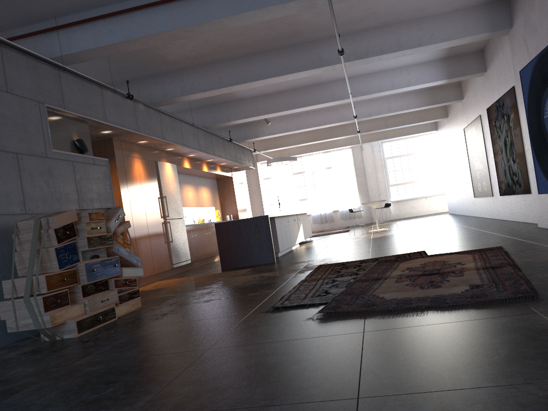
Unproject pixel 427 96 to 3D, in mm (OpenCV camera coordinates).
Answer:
(3921, -3531, 13967)

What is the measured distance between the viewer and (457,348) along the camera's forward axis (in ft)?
8.35

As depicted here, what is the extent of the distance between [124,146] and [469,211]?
438 inches

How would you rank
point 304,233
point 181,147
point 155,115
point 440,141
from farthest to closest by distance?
point 440,141 → point 304,233 → point 181,147 → point 155,115

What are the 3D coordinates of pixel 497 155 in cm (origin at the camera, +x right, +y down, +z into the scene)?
(476, -140, 1110)

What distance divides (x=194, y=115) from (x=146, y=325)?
834 centimetres

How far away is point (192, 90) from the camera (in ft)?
29.9

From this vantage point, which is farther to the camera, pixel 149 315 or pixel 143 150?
pixel 143 150

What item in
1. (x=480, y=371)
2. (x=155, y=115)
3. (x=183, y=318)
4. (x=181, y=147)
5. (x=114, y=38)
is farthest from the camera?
(x=181, y=147)

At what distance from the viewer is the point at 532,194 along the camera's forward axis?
9.10m

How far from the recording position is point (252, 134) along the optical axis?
1488 cm

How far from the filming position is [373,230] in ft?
51.3

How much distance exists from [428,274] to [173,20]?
4463 mm

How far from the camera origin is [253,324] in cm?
395

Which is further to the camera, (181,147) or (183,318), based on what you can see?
(181,147)

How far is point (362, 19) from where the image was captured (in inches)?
316

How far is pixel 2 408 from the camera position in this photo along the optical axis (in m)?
2.74

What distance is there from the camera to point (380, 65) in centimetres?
1081

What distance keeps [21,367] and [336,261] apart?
5073 millimetres

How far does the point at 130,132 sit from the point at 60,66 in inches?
80.2

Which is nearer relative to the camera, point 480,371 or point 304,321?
point 480,371

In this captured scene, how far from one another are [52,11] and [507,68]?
807cm

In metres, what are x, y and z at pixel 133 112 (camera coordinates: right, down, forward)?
(-2.80, -1.81, 8.25)
